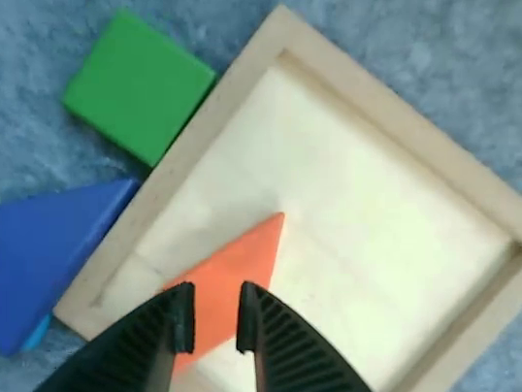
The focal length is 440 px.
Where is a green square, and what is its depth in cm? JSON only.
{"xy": [139, 84], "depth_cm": 13.3}
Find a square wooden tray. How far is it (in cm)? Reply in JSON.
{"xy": [180, 162], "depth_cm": 13.6}
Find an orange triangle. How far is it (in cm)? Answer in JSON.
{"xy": [236, 262], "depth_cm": 14.2}
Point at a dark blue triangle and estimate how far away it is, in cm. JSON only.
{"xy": [47, 251], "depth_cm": 13.5}
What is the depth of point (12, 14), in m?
0.139
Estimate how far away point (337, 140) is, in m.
0.142
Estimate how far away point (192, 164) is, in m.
0.136
